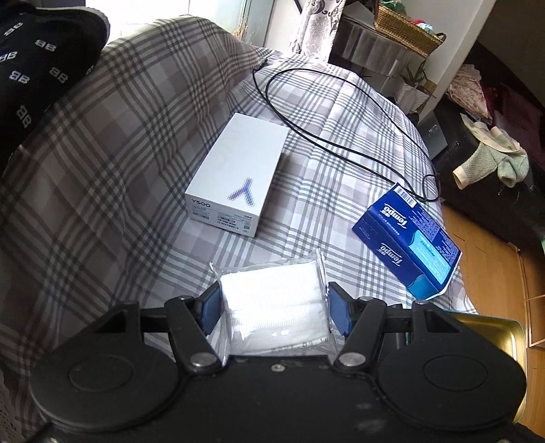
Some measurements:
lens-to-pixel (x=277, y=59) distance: 56.1 cm
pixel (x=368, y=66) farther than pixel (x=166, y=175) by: 43.4 cm
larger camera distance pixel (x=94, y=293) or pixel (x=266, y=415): pixel (x=94, y=293)
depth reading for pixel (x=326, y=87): 52.6 cm
